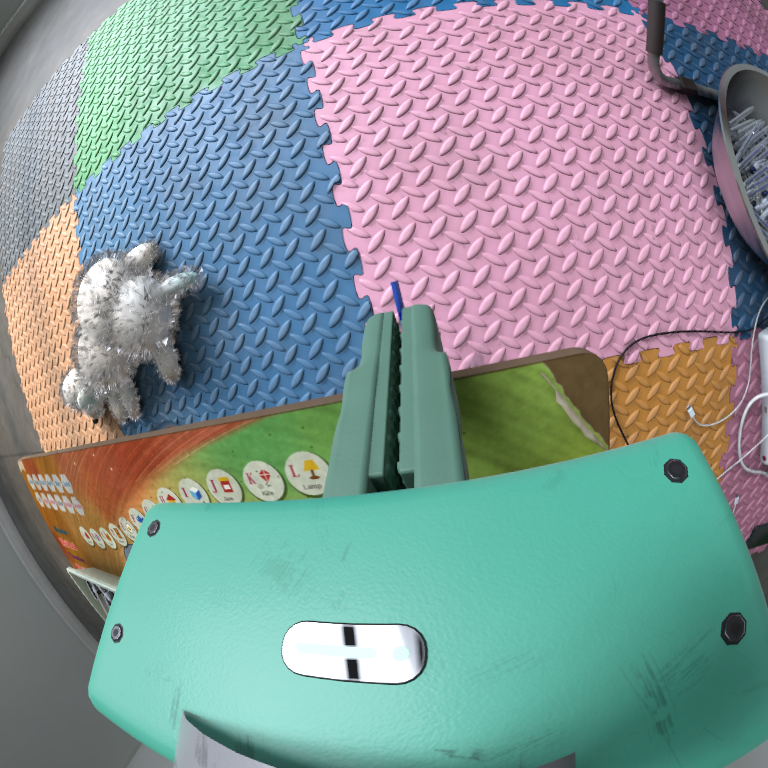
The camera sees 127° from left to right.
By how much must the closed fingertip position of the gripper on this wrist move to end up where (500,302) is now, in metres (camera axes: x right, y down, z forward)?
(0.139, -0.073, 0.273)

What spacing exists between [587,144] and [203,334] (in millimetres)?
636

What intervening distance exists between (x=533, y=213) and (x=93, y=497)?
569 millimetres

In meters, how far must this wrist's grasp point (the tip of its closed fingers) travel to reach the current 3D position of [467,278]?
0.306

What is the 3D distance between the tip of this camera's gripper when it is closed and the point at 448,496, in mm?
107

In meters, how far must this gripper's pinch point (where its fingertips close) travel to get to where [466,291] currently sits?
0.302

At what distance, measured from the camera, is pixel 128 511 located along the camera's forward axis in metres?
0.211

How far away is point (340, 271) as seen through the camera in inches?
17.17

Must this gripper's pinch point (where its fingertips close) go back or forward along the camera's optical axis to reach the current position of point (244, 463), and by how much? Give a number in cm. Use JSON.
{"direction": "forward", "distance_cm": 2.8}

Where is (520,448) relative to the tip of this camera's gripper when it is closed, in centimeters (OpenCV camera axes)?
(5.1, 5.9, 0.1)

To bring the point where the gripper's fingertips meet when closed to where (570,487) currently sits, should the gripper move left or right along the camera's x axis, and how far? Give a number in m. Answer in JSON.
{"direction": "right", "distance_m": 0.017}

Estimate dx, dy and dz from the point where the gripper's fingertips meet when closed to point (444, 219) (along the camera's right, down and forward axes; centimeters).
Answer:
(6.7, -17.5, 25.3)

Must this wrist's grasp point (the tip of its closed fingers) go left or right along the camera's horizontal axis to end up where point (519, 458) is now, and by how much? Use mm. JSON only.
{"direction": "right", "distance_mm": 52}

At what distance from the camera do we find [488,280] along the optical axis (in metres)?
0.410

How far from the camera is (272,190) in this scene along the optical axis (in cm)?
41.9

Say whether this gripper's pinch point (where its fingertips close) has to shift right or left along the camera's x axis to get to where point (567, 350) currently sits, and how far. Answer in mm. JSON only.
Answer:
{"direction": "right", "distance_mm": 70}

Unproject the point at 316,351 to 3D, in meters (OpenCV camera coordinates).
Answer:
(-0.093, -0.045, 0.471)

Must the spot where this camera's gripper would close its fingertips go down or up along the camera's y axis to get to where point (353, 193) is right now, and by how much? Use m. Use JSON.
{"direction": "up", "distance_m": 0.219}

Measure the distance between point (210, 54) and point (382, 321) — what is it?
0.679 metres

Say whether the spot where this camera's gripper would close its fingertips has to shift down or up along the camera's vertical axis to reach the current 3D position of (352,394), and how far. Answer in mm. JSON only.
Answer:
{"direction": "down", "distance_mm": 34}
